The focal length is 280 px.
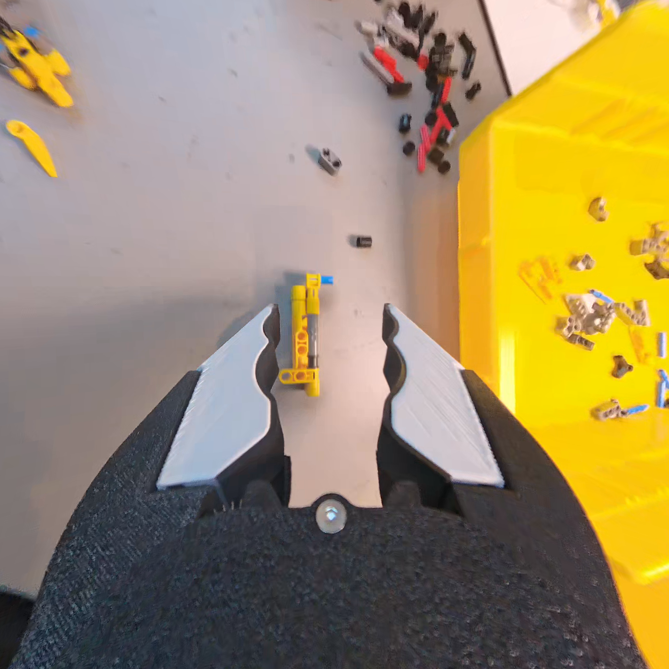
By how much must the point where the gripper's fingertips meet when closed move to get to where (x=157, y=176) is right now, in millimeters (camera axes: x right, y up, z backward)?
(-97, 72, 0)

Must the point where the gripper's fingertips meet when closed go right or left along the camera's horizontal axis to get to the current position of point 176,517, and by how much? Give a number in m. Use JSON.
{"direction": "left", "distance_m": 0.031}

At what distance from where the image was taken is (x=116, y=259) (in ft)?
0.490

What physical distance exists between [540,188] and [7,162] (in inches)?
12.63

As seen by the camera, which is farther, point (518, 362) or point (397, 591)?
point (518, 362)

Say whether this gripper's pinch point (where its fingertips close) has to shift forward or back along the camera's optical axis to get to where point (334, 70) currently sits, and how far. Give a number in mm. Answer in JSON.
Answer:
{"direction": "forward", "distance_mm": 23}

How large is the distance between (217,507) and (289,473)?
12.4 centimetres

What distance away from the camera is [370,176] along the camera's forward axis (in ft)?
0.603

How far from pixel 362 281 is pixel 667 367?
297 mm

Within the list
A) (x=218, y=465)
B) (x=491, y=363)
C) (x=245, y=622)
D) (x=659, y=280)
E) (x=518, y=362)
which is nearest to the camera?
(x=245, y=622)

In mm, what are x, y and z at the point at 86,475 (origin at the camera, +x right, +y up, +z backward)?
(-131, -74, -148)

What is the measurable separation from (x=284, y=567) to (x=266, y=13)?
10.15 inches

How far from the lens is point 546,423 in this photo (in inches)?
8.71

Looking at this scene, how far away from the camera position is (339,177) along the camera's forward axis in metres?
0.179

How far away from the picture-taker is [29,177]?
139 millimetres

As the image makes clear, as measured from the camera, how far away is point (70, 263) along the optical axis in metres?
0.144

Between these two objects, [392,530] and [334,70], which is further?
[334,70]

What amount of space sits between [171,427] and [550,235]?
10.66 inches

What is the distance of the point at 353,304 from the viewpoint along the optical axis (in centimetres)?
18.3

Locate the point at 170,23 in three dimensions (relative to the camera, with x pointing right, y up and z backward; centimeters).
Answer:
(-8.9, 16.9, -15.3)

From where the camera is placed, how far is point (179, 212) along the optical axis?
0.513 feet

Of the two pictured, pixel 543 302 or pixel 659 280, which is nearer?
pixel 543 302

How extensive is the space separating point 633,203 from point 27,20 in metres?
0.417

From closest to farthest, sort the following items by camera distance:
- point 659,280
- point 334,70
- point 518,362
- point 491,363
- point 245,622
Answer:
point 245,622 < point 491,363 < point 334,70 < point 518,362 < point 659,280

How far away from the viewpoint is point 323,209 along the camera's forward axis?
0.579ft

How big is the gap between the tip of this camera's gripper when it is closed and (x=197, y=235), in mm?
88

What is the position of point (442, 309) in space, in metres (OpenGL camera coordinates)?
(0.077, 0.017, -0.200)
